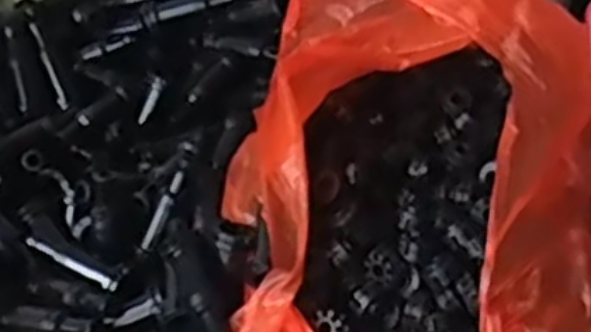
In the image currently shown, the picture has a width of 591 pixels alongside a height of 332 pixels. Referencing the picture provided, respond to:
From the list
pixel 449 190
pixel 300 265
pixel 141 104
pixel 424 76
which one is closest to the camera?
pixel 300 265

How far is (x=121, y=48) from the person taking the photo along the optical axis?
680 millimetres

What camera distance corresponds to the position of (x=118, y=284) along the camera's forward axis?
1.738ft

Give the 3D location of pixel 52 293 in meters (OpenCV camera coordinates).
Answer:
(-0.133, 0.071, 0.536)

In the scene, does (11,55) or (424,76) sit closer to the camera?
(424,76)

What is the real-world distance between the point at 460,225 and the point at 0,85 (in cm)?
34.3

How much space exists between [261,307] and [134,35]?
0.939 ft

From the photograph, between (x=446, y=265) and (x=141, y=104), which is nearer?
(x=446, y=265)

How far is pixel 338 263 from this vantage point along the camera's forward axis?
0.489 metres

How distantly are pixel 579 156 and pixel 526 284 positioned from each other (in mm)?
102

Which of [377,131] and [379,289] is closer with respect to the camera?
[379,289]

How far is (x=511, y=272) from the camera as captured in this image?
1.490 ft

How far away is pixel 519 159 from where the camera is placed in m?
0.462

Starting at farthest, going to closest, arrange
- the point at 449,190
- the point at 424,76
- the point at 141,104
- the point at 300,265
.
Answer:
the point at 141,104, the point at 424,76, the point at 449,190, the point at 300,265

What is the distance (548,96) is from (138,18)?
0.324 m

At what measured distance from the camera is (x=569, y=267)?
0.472m

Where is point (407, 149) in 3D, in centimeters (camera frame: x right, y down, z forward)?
(6.5, -0.9, 54.6)

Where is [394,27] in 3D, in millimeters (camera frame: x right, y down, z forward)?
(60, -84, 574)

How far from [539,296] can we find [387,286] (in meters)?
0.078

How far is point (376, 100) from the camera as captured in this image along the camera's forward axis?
23.58 inches

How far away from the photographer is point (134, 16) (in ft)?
2.289

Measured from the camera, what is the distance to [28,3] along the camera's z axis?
27.53 inches

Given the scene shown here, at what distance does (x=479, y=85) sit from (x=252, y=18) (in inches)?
7.15
